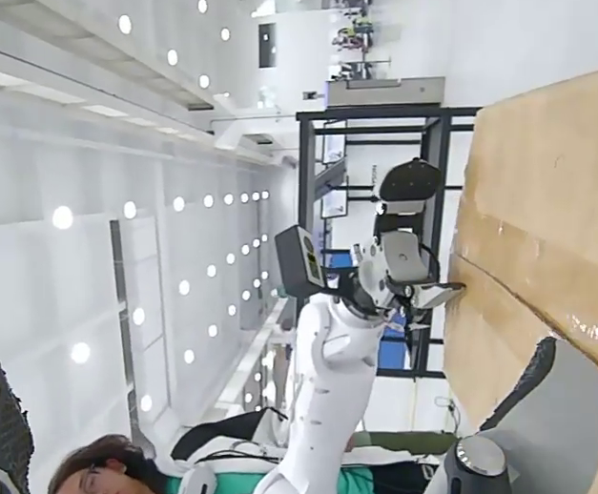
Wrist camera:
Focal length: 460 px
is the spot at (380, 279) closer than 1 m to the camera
yep
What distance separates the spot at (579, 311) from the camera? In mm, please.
210 mm.
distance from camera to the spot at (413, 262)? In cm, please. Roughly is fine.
The spot at (413, 262) sits about 47 cm away.
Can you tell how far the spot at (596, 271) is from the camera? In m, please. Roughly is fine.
I'd estimate 0.20 m.
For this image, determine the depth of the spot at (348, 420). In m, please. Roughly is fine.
Its depth is about 0.60 m.
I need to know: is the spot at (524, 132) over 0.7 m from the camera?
nope
